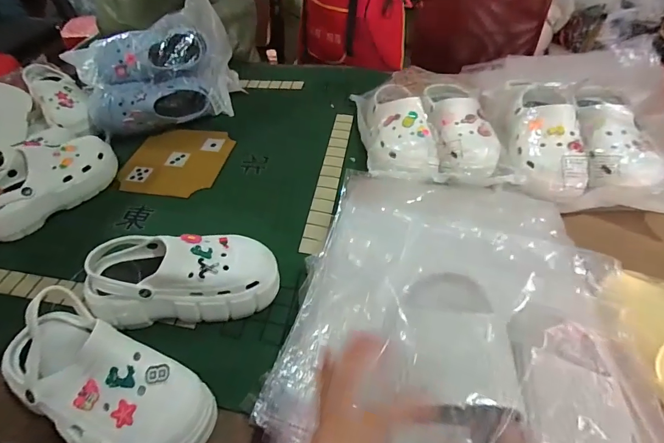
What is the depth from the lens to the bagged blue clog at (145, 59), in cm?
86.6
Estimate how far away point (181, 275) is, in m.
0.495
